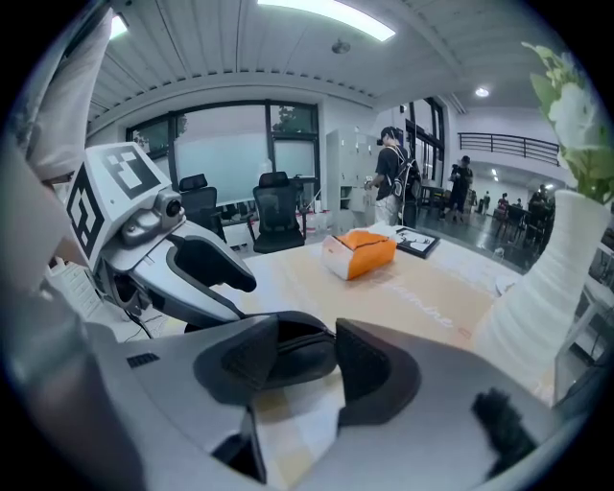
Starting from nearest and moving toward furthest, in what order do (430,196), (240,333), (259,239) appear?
(240,333)
(259,239)
(430,196)

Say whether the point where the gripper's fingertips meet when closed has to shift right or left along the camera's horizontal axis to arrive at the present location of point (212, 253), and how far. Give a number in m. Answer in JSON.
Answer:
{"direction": "left", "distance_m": 0.106}

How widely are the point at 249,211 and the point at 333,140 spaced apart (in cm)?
190.6

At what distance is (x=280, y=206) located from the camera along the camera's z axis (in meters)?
1.64

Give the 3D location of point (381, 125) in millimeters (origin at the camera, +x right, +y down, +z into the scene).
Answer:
(1539, -2608, 2378)

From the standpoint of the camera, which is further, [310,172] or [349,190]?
[310,172]

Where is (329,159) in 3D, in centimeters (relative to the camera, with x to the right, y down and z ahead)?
(34.1, -149.5, 226.4)

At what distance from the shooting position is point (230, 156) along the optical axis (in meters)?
2.01

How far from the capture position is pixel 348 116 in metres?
2.12

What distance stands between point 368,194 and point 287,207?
162.4cm

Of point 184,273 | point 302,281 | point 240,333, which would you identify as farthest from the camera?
point 302,281

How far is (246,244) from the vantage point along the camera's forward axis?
2.31 m

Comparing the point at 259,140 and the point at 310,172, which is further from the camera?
the point at 310,172

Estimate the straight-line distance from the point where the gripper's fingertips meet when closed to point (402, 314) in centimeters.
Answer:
17.6

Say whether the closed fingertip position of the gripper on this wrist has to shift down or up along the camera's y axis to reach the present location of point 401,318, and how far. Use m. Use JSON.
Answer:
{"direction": "down", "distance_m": 0.054}

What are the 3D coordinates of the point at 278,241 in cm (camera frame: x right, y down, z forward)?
(-32.0, -5.1, 146.7)

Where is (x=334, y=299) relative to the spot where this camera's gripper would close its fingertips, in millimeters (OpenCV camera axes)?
(48, 36, 123)

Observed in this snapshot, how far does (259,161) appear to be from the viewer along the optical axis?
2.21 metres

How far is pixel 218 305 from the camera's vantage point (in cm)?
10.1

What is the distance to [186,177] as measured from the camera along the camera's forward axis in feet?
4.19

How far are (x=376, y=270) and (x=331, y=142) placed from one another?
2.54m

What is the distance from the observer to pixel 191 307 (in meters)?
0.08

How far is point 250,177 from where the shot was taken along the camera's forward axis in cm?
226.3

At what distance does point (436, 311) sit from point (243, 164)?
9.174ft

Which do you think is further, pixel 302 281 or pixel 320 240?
pixel 320 240

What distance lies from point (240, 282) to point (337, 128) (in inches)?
118.49

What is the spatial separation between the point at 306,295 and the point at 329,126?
2.92 metres
